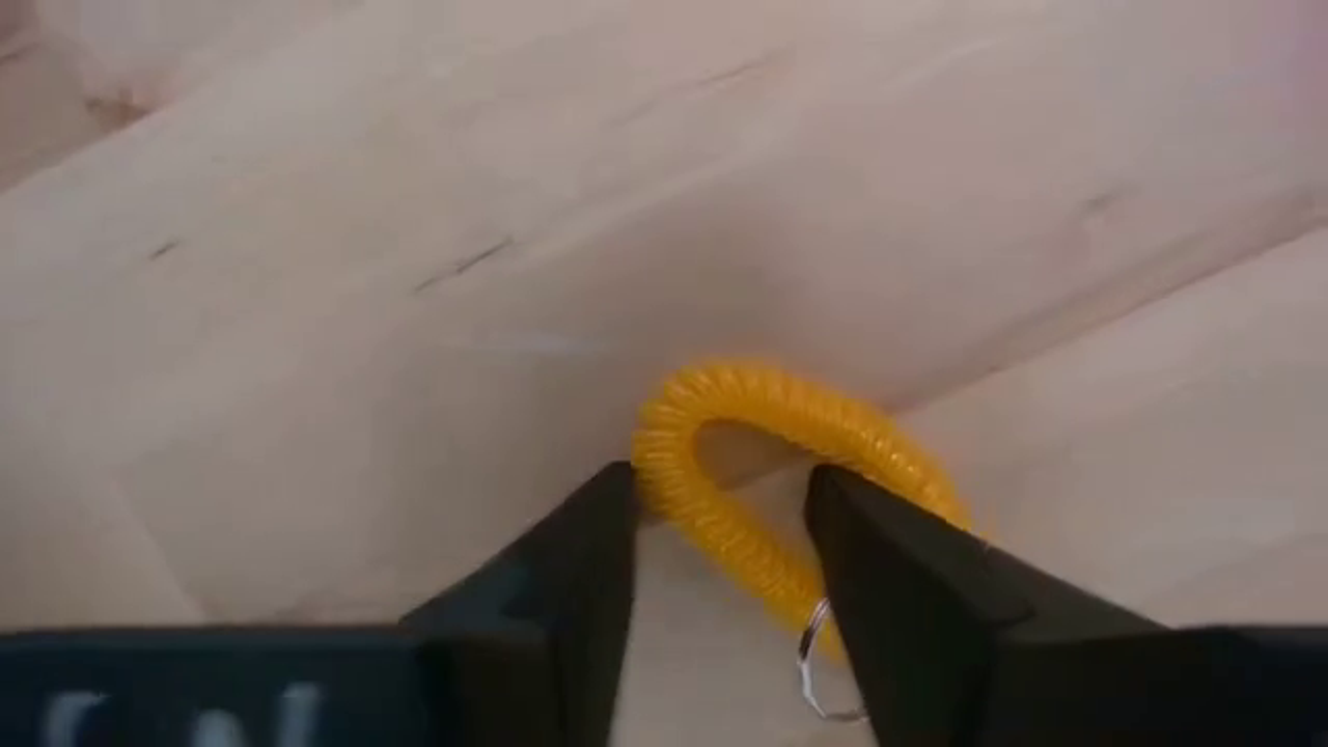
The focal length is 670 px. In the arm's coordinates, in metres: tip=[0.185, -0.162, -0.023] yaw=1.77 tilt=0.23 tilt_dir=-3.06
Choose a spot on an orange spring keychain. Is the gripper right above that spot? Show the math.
Orange spring keychain: pixel (779, 467)
Where the gripper would land: (731, 497)
Gap right in the image ≈ 0.007 m
Gap up in the image ≈ 0.006 m
Image right, in the arm's axes = (cos(yaw), sin(yaw)) = (cos(1.77), sin(1.77)) = (-0.198, 0.980)
Image up, in the arm's axes = (-sin(yaw), cos(yaw)) = (-0.980, -0.198)
Move = gap right × image right + gap up × image up = 0.007 × (-0.198, 0.980) + 0.006 × (-0.980, -0.198) = (-0.007, 0.006) m
Target = tip + move = (0.185, -0.162) + (-0.007, 0.006) = (0.178, -0.156) m
Length of the move = √((-0.007)² + 0.006²) = 0.009 m
Lined up (within 0.02 m)? 0.009 < 0.02, so yes
